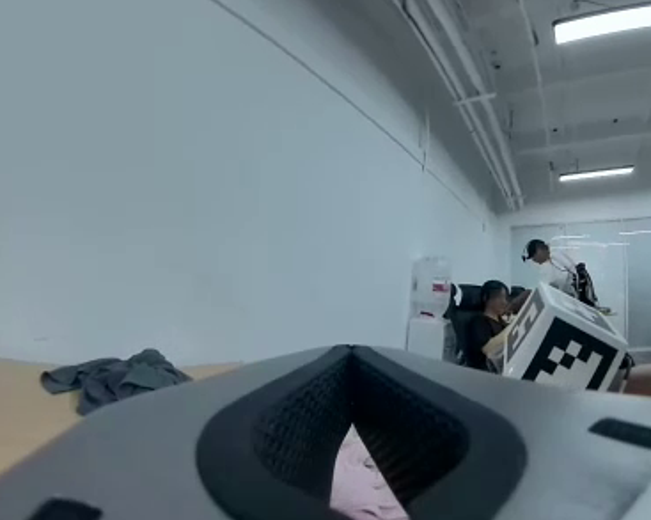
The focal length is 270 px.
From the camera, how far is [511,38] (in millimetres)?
1965

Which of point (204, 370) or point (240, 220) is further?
point (240, 220)

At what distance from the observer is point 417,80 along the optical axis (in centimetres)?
223.9

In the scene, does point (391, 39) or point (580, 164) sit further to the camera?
point (580, 164)

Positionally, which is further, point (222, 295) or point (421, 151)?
point (421, 151)

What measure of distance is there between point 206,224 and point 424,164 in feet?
6.676

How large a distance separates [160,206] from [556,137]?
5.531 metres

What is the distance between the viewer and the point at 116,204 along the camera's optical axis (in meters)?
0.717

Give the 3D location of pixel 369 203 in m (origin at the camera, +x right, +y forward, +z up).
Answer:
(0.279, 1.647, 0.357)

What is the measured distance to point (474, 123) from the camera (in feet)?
7.525

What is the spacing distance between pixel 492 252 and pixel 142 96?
536.9 centimetres

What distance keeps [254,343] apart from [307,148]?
36.78 inches

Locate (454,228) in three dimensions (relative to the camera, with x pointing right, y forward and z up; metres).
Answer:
(1.500, 2.877, 0.343)

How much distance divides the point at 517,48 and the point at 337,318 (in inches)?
140.75

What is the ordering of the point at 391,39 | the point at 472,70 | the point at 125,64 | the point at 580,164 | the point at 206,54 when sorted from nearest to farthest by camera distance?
1. the point at 125,64
2. the point at 206,54
3. the point at 472,70
4. the point at 391,39
5. the point at 580,164

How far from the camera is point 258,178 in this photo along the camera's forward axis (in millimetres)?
1073

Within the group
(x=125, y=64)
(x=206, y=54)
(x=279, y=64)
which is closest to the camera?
(x=125, y=64)

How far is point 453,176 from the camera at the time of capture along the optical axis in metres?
2.897

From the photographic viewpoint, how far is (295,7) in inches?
43.73

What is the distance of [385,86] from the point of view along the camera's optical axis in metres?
1.801

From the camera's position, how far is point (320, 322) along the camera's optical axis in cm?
138.0

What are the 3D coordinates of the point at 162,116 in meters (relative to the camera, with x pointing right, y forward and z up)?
(-0.574, 0.771, 0.470)

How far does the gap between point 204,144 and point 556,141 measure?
5.316m
